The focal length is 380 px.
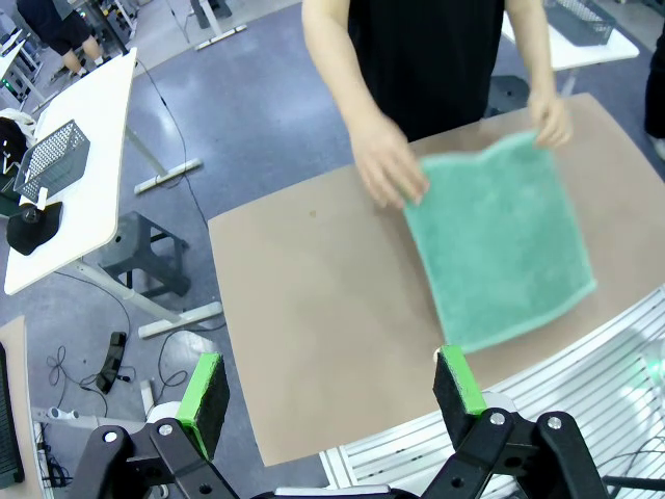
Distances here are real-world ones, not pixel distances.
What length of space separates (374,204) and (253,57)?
243.7cm

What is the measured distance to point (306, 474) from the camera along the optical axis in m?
1.44

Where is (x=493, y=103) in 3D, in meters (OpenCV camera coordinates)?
(0.736, -0.696, 1.520)

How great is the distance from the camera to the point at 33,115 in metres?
3.38

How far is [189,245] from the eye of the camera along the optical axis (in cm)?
199.7

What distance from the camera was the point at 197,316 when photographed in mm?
1773

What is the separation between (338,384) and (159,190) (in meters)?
2.01

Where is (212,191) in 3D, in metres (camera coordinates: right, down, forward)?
(-0.702, -0.378, 2.129)

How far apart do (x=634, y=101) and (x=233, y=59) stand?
312.9 centimetres

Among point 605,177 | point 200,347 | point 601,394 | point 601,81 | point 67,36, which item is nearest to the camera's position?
point 601,394

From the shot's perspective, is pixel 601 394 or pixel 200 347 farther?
pixel 200 347

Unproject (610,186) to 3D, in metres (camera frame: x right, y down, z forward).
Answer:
(0.710, -0.177, 0.766)

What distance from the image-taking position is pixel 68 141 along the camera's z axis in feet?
3.47

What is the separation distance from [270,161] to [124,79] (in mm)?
985

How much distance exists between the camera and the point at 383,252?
801 millimetres

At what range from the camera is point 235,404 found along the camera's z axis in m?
1.62

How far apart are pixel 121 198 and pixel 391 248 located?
7.166 feet

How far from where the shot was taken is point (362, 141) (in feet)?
1.91

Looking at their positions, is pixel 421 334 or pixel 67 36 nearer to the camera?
pixel 421 334

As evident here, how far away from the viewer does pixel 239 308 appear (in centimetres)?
80.1

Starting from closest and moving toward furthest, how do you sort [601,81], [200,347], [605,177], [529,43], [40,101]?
[529,43], [605,177], [200,347], [601,81], [40,101]

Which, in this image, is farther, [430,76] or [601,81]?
[601,81]

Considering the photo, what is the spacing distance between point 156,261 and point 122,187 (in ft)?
3.40
